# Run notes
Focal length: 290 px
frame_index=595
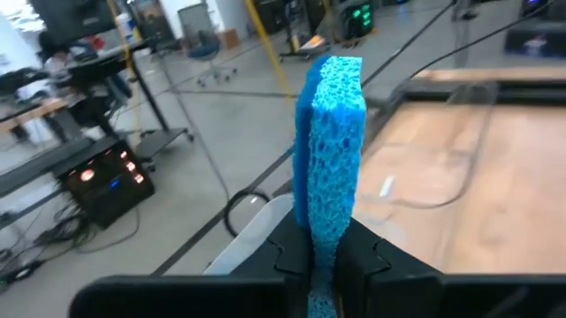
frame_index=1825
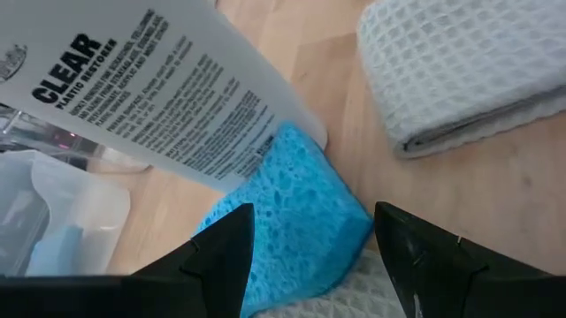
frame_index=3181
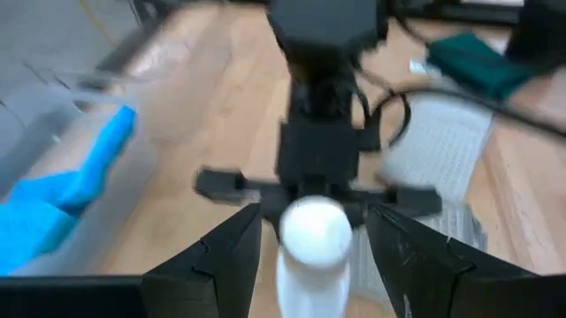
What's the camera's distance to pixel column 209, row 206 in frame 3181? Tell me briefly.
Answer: About 0.31 m from the camera.
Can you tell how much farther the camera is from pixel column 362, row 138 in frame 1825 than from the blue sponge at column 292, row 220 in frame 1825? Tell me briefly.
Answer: Something like 0.03 m.
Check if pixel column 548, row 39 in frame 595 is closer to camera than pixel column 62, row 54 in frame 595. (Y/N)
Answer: N
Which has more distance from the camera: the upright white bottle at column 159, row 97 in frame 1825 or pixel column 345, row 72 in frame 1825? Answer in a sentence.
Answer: That's pixel column 345, row 72 in frame 1825.
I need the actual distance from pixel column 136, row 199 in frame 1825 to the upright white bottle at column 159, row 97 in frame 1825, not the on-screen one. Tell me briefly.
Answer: Best guess: 0.20 m.
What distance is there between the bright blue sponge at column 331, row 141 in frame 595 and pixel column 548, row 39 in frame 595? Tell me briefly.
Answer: Somewhere around 3.37 m.
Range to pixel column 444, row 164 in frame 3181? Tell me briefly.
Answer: 0.33 m or so.
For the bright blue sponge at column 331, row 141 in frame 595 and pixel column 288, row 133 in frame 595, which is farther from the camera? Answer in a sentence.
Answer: Pixel column 288, row 133 in frame 595 is farther.
